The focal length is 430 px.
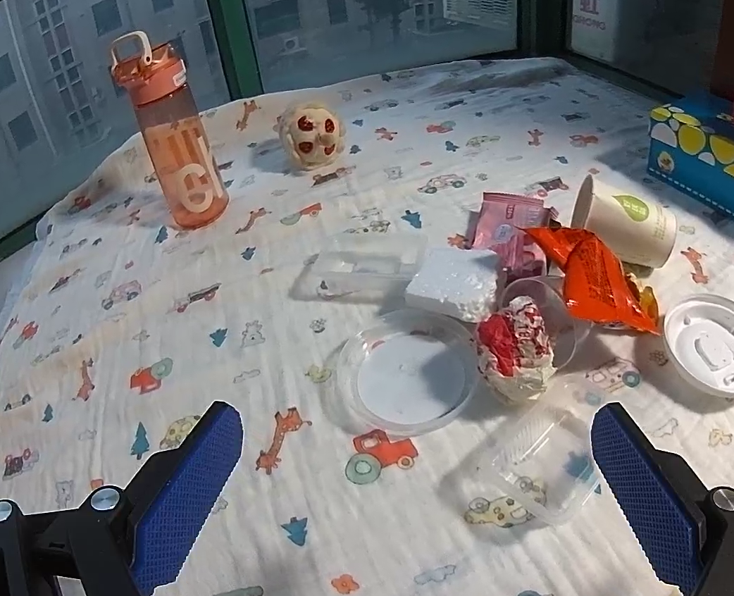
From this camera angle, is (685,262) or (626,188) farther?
(626,188)

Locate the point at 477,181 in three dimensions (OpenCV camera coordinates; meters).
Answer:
(0.121, -0.130, 0.459)

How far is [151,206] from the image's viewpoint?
0.547 metres

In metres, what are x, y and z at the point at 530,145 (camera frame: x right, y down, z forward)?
(0.205, -0.195, 0.503)

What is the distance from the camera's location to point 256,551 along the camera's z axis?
0.722 feet

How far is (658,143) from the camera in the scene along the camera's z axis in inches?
15.33

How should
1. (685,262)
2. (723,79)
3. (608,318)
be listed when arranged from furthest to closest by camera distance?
(723,79) > (685,262) > (608,318)

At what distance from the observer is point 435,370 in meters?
0.293

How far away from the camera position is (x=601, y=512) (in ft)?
0.639

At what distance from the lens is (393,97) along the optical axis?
0.680 meters

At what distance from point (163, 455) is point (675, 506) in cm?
10.8

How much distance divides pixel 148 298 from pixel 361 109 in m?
0.452

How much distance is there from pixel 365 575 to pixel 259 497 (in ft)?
0.271

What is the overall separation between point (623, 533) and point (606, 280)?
0.158 meters

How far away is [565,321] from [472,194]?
23.6 cm

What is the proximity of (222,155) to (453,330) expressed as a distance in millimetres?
483

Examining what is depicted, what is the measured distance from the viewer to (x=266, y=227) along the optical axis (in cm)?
45.7

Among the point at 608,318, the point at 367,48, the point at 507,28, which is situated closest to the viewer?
the point at 608,318

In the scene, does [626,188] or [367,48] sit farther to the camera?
[367,48]

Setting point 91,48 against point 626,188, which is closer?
point 626,188

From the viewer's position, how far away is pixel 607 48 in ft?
2.788

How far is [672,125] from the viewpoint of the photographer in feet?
1.162

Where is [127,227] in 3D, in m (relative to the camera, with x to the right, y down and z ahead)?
(-0.326, -0.090, 0.517)
